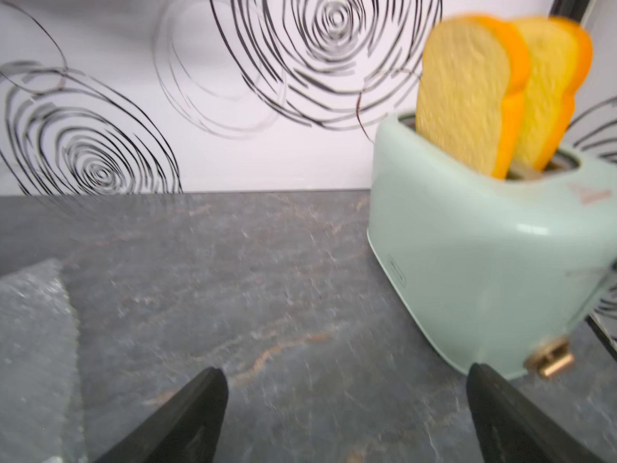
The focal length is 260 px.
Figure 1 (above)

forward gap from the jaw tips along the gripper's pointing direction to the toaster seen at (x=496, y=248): 7.2 cm
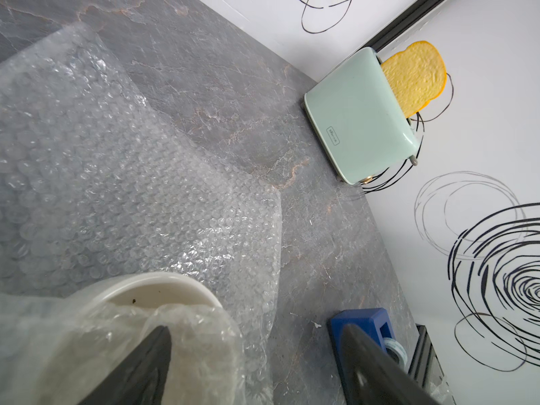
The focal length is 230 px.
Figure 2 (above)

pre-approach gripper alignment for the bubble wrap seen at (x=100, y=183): left by 12.1 cm, then up by 2.1 cm
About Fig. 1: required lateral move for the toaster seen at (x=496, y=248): right
